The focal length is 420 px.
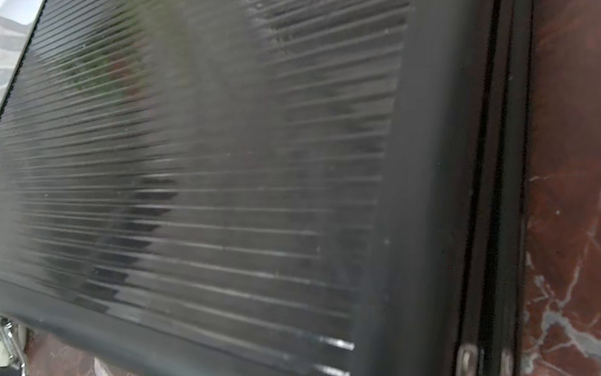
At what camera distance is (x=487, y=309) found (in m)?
0.104

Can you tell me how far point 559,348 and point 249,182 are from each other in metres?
0.113

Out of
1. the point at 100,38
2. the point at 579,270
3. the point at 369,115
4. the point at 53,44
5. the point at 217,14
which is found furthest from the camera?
the point at 53,44

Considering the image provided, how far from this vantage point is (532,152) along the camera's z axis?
150 millimetres

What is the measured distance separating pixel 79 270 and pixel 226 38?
101 mm

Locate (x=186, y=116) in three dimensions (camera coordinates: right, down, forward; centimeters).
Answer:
(-4.2, -2.5, 16.5)

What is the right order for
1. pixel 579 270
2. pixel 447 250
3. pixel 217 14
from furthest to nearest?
pixel 217 14 > pixel 579 270 > pixel 447 250

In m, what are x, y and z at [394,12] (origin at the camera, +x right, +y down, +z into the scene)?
(0.027, -0.046, 0.119)

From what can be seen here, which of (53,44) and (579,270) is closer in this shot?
(579,270)

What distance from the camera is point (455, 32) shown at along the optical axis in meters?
0.105

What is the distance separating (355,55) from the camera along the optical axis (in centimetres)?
12.2

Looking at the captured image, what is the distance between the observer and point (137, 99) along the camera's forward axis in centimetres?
19.1

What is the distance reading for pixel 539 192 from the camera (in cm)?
14.6

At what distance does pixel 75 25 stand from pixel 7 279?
0.469 feet

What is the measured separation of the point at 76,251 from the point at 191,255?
0.227ft

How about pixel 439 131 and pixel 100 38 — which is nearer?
pixel 439 131

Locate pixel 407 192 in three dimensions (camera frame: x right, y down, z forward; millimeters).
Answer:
(26, 1, 99)

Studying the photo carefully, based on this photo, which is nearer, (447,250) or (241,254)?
(447,250)

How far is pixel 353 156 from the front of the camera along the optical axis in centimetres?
11.1

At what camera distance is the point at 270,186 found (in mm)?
126

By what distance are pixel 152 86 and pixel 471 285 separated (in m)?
0.151

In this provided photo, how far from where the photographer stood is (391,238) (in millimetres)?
97

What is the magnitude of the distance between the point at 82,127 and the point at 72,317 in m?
0.091
